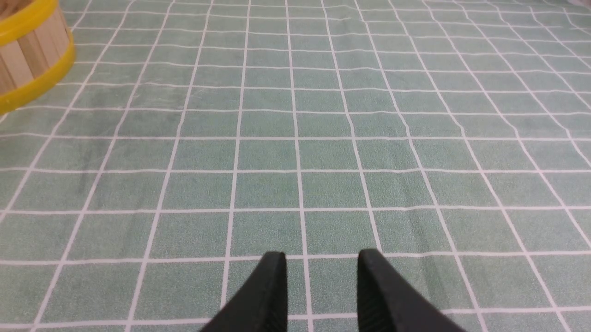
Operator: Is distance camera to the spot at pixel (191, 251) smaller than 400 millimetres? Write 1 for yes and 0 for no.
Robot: 1
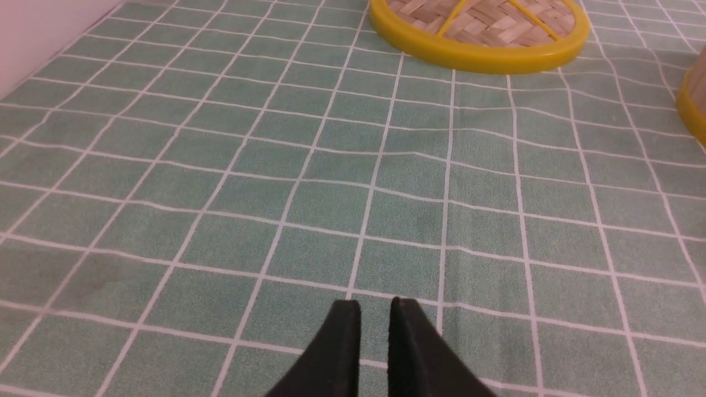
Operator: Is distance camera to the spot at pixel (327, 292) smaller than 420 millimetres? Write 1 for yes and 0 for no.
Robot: 1
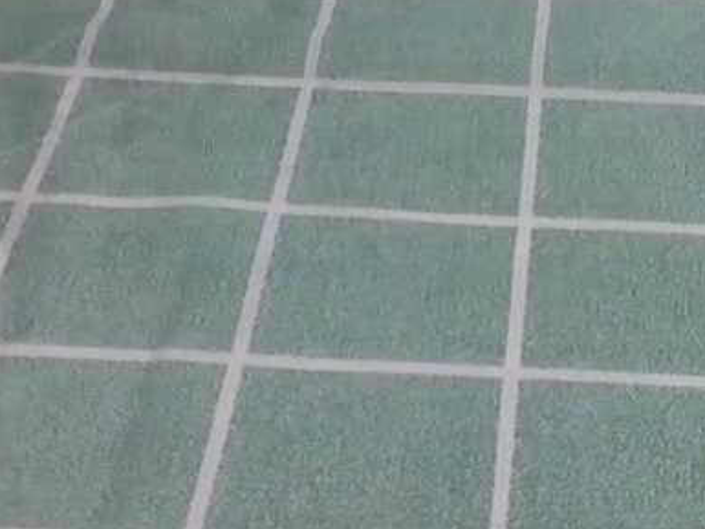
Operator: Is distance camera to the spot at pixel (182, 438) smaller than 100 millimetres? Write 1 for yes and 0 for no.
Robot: 0
